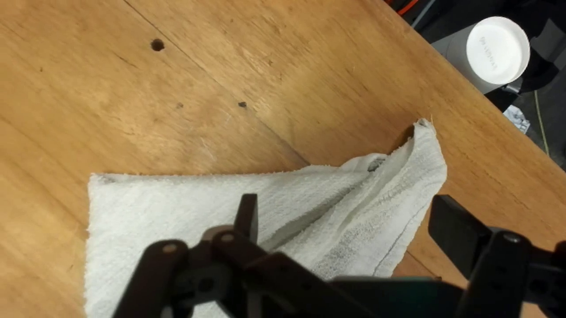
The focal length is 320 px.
Input: What is the depth value of the spot at pixel (502, 232) in millimetres? Answer in JSON.
Output: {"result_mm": 121}
Input: For the spot at pixel (224, 13) and the spot at pixel (545, 96), which is farther from the camera? Answer in JSON.
Output: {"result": "spot at pixel (545, 96)"}
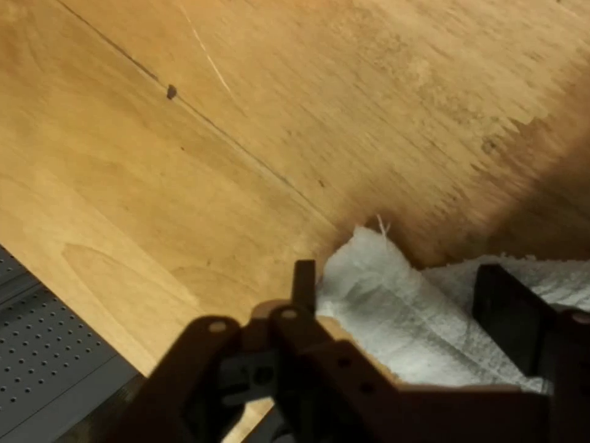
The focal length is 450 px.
Input: What is the depth value of the spot at pixel (562, 341) in millimetres? Answer in JSON.
Output: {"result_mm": 101}
Input: For the spot at pixel (443, 322) and the spot at pixel (227, 226), which is farther from the camera? Answer in JSON.
Output: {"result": "spot at pixel (227, 226)"}
